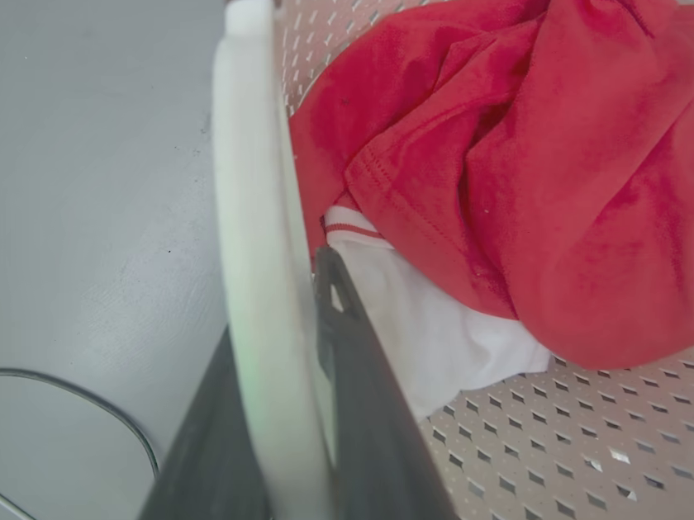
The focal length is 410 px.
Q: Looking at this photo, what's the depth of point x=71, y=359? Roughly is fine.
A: 39 centimetres
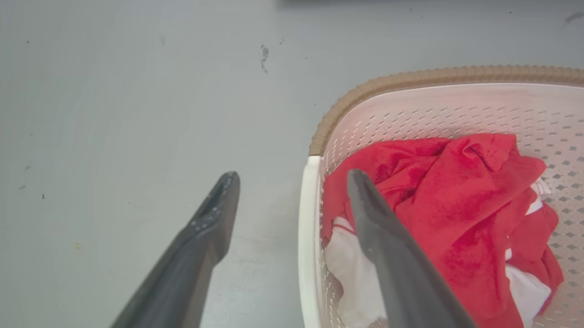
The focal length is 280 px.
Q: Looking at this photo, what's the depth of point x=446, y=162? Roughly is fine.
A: 28 centimetres
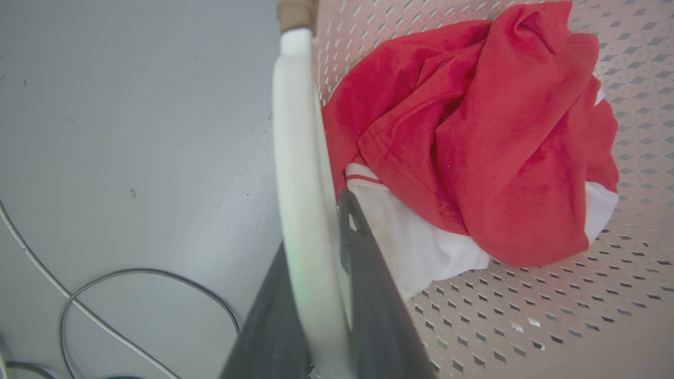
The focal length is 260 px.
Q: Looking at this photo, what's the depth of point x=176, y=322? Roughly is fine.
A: 42 centimetres
